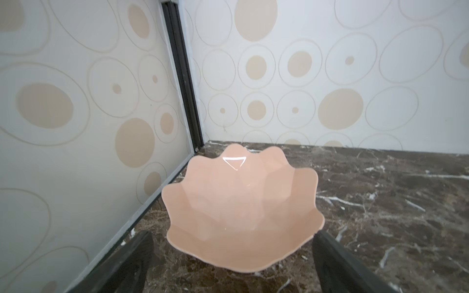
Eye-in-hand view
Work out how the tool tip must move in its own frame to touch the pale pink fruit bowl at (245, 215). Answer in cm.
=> right by 2.6 cm, down by 15.6 cm, forward by 15.7 cm
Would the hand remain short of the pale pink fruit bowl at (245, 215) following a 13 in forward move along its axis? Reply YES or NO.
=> NO
